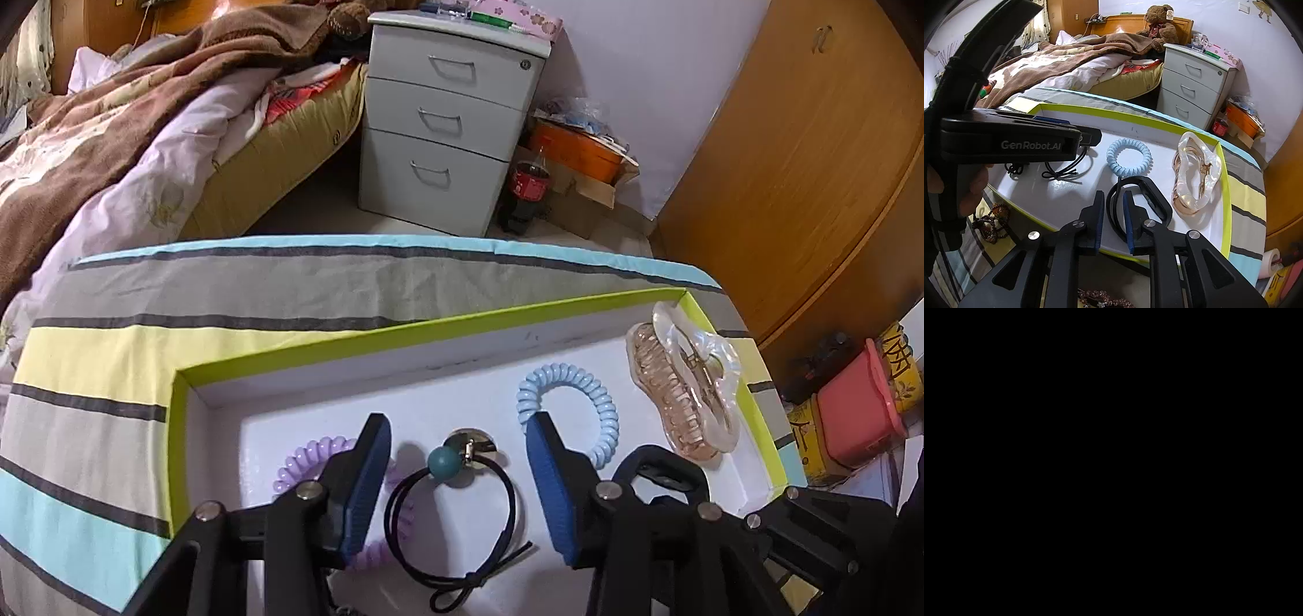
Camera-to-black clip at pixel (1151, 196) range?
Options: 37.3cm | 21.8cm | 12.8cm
12.8cm
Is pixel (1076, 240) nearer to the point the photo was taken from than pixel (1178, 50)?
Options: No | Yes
Yes
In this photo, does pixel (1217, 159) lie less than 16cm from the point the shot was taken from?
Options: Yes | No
Yes
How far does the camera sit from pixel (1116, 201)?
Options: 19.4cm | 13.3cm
13.3cm
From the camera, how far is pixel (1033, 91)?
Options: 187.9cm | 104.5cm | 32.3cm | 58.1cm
32.3cm
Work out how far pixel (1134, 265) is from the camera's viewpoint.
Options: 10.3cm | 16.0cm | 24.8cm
10.3cm
